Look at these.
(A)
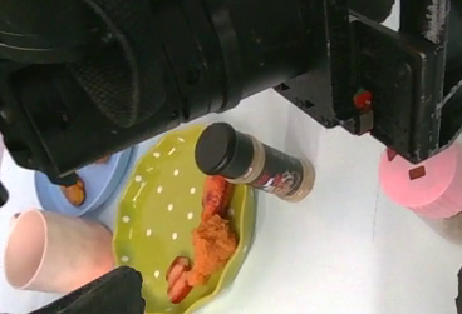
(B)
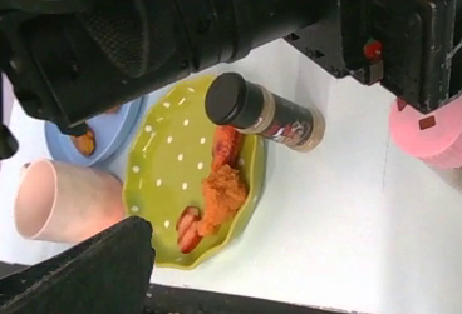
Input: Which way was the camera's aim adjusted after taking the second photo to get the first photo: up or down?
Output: Up
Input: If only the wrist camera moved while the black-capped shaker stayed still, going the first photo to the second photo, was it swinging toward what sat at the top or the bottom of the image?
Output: The bottom
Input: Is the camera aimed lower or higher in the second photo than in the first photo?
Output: Lower
